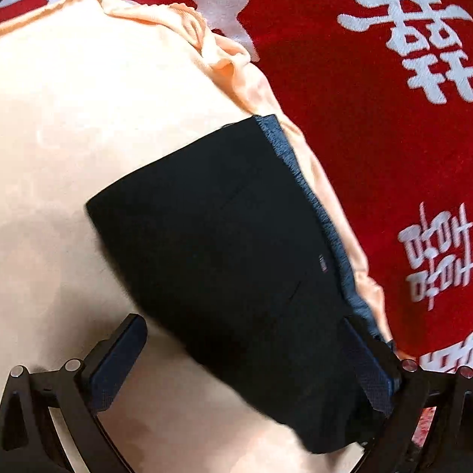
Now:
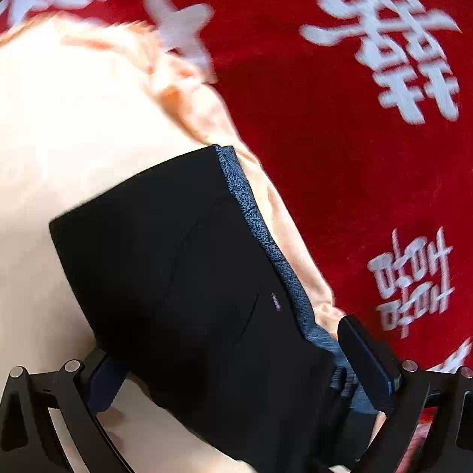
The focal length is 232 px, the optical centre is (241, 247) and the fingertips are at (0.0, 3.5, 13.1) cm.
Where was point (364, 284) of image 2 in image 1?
[394, 254]
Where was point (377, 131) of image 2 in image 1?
[405, 109]
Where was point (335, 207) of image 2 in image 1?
[370, 179]
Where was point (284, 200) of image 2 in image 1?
[324, 170]
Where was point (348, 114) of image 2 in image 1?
[381, 93]
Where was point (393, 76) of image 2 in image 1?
[418, 61]
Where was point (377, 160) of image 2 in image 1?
[407, 136]
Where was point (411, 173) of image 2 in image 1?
[435, 150]
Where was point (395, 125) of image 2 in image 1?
[421, 104]
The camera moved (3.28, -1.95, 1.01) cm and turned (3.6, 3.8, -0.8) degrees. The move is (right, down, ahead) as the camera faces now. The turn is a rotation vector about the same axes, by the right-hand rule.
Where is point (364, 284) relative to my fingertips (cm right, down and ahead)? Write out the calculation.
Same point in image 1: (394, 254)
Lens distortion: too large to triangulate
Estimated depth ~ 28.4 cm
Right of the camera ~ 16.9 cm
Down from the camera ~ 5.1 cm
Offset = (right, down, depth) - fingertips = (16.9, 5.1, 28.4) - (0.0, 3.5, 13.1) = (16.9, 1.6, 15.3) cm
Between the fingers? no
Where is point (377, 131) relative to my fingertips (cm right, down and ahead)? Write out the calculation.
Same point in image 1: (405, 109)
Lens distortion: too large to triangulate
Estimated depth ~ 17.7 cm
Right of the camera ~ 13.3 cm
Down from the camera ~ -11.3 cm
Offset = (right, down, depth) - fingertips = (13.3, -11.3, 17.7) - (0.0, 3.5, 13.1) = (13.3, -14.8, 4.6) cm
Between the fingers? no
